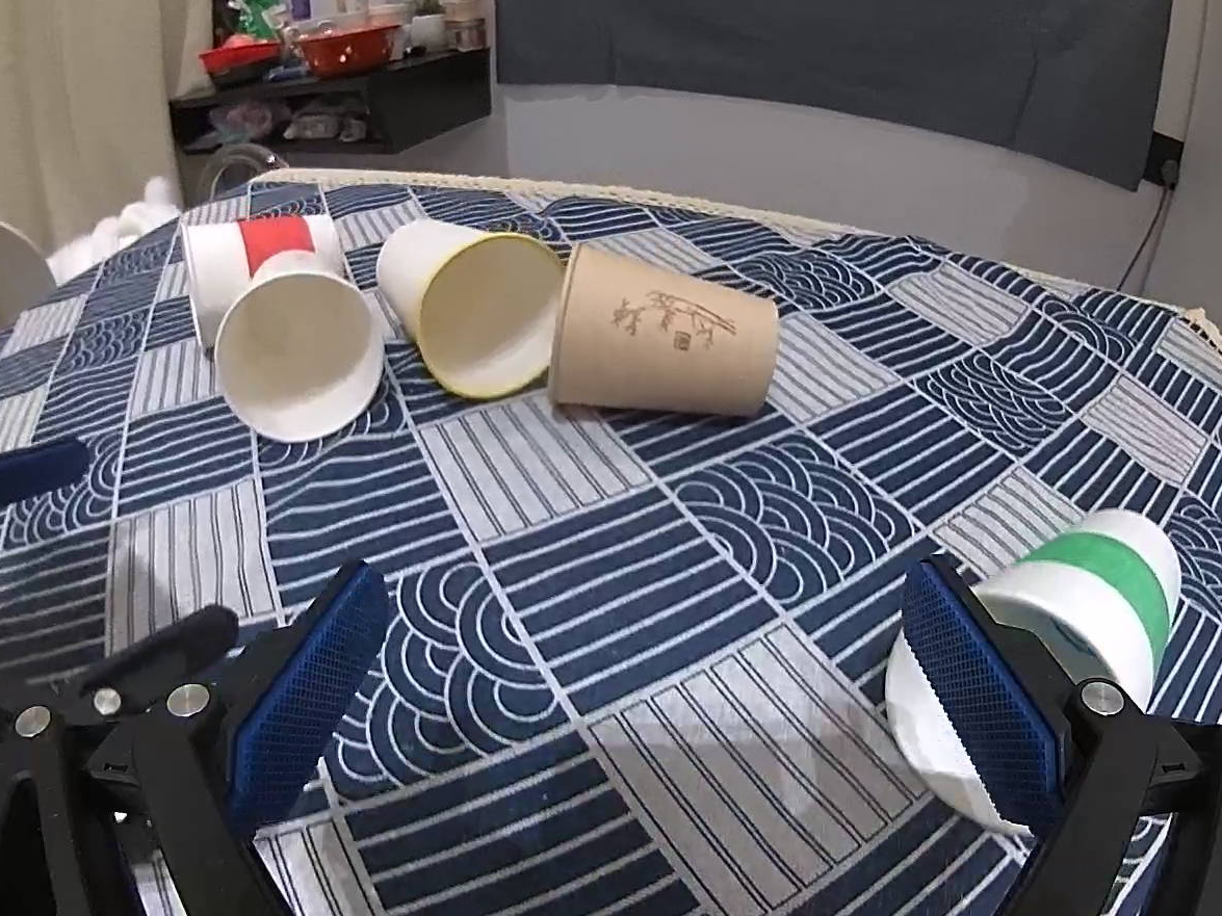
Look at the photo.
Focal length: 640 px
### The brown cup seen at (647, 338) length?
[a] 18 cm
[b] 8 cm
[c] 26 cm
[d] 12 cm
b

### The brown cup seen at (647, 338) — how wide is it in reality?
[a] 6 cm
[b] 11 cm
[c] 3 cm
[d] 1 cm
a

